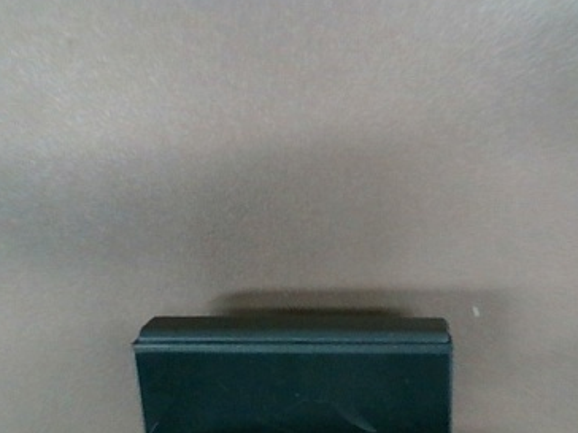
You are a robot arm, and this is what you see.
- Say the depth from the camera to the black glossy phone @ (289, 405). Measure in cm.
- 13.2 centimeters
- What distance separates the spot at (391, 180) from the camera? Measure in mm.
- 152 millimeters
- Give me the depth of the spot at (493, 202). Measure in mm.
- 149 millimeters
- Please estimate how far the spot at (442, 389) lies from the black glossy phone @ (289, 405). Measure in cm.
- 3.3 centimeters
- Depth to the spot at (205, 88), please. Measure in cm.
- 15.4 centimeters
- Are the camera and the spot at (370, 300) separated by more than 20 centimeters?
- no
